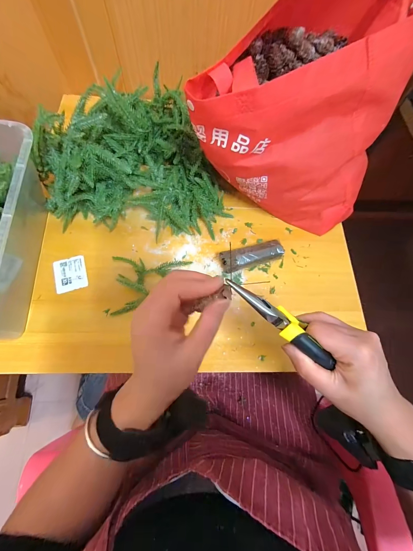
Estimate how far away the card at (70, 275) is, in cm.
39.1
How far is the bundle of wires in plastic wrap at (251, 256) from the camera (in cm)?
40.7
